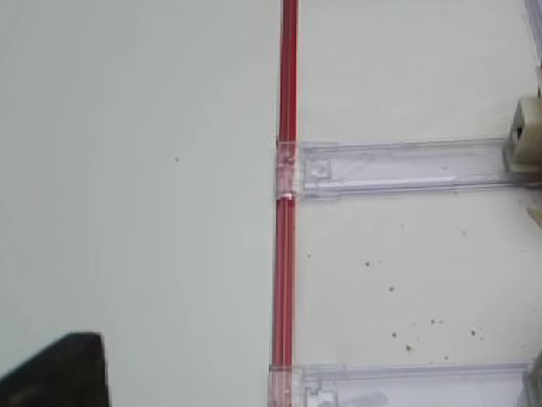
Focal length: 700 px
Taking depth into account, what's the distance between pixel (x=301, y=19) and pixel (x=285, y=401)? 260 millimeters.
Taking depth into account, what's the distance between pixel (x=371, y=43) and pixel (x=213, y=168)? 136 millimeters.
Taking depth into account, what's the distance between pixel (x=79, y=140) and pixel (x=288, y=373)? 195 millimeters.
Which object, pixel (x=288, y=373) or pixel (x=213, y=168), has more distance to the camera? Pixel (x=213, y=168).
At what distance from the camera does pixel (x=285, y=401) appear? 325 millimeters.
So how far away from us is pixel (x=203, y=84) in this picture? 445 millimeters.
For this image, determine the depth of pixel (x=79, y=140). 431 millimeters.
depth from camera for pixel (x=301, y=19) 472 millimeters.
